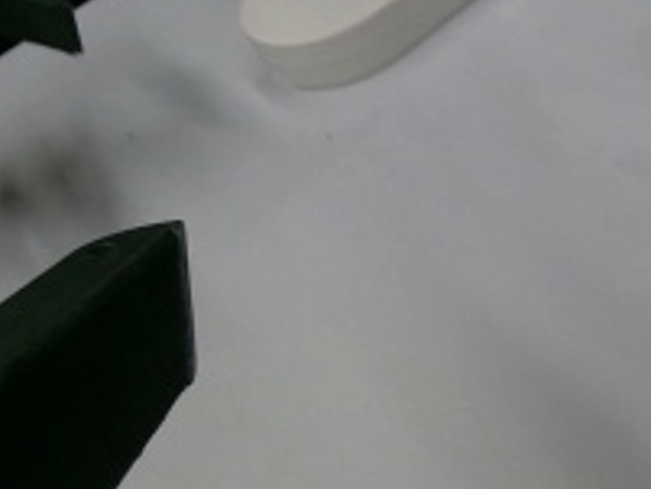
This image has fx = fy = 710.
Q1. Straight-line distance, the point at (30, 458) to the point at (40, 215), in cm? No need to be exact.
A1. 35 centimeters.

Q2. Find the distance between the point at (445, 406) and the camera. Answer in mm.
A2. 226 millimeters.

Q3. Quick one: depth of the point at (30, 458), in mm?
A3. 72 millimeters.

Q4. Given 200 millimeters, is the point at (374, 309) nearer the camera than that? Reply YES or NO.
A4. NO.

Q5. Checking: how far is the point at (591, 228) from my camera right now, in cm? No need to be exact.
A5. 24 centimeters.

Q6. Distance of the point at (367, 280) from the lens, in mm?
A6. 271 millimeters.

